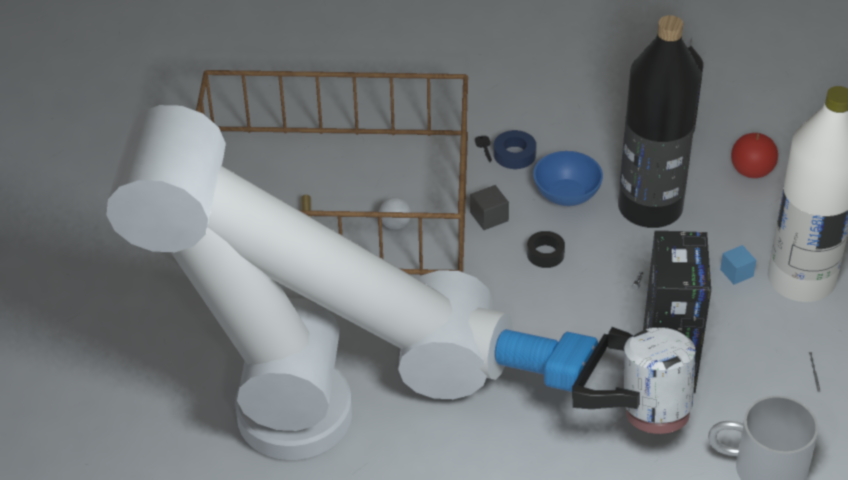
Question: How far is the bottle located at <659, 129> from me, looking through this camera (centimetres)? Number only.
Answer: 218

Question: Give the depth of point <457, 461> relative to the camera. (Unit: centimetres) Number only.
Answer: 204

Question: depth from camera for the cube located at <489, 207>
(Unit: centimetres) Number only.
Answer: 228

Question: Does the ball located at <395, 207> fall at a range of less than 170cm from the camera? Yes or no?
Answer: no

